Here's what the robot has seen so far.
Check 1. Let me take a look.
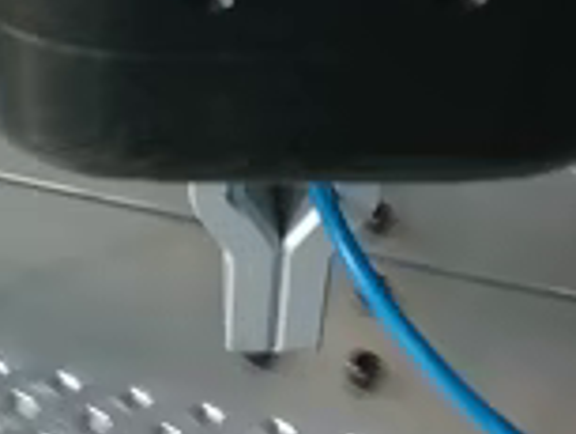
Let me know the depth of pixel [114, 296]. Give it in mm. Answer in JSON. {"estimate_mm": 330}
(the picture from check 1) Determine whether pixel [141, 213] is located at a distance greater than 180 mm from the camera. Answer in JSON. {"estimate": true}
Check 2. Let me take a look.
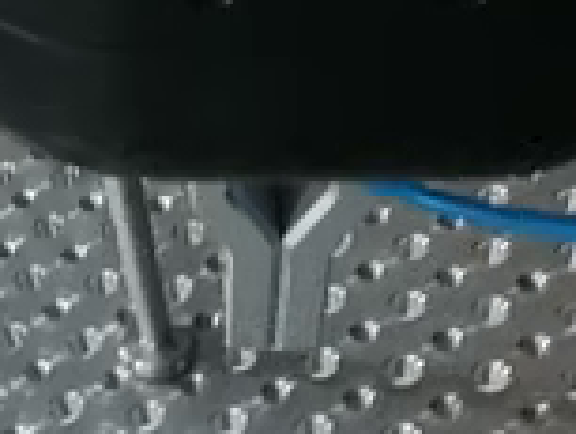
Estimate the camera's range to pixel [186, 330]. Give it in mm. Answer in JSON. {"estimate_mm": 284}
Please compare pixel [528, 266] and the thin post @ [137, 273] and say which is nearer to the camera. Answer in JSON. {"estimate": "thin post @ [137, 273]"}
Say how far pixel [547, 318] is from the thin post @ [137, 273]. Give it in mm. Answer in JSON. {"estimate_mm": 102}
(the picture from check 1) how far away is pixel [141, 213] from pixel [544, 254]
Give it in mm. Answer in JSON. {"estimate_mm": 128}
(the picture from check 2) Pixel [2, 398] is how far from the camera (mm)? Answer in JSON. {"estimate_mm": 278}
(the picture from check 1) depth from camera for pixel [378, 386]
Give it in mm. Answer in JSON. {"estimate_mm": 326}
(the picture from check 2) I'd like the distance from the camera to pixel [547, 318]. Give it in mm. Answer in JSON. {"estimate_mm": 287}
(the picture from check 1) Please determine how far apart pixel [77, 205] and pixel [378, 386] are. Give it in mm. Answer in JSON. {"estimate_mm": 108}
